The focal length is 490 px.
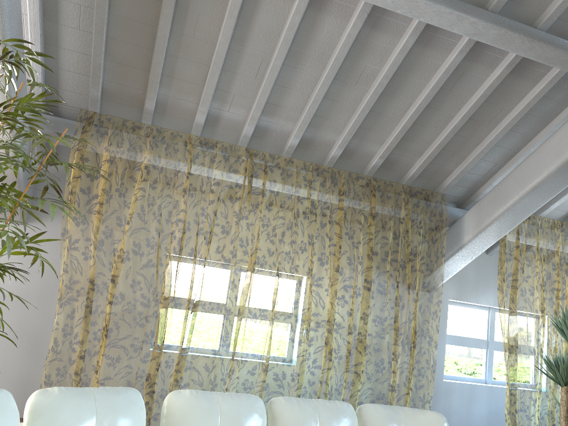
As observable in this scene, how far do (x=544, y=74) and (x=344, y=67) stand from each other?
162cm

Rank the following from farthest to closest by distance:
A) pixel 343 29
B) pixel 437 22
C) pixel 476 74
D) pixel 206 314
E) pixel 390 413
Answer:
pixel 206 314
pixel 476 74
pixel 343 29
pixel 437 22
pixel 390 413

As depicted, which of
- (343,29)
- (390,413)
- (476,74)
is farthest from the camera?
(476,74)

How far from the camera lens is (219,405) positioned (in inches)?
85.9

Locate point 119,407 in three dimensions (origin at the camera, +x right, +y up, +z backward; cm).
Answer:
(-68, -80, -202)

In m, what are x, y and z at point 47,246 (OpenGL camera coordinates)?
(-2.18, -0.30, -4.53)

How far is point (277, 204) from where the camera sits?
10.3 meters

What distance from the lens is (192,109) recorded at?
4.17 meters

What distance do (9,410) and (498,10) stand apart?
12.0ft

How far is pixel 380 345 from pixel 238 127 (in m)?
6.74

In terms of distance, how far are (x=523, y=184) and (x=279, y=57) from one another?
7.85 feet

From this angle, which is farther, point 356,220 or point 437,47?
point 356,220

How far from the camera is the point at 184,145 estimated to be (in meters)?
10.4

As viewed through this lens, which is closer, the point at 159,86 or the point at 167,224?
the point at 159,86

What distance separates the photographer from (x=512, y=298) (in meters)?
14.8

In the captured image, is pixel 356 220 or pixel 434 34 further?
pixel 356 220

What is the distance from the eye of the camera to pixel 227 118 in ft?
14.0

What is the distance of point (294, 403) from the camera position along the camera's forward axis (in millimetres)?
2335

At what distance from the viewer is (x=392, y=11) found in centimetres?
348

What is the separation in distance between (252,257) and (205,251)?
0.95 meters

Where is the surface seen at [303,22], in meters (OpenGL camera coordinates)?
(0.14, 1.37, -3.54)

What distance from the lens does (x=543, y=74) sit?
3.95 metres

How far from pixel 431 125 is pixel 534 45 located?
111 cm
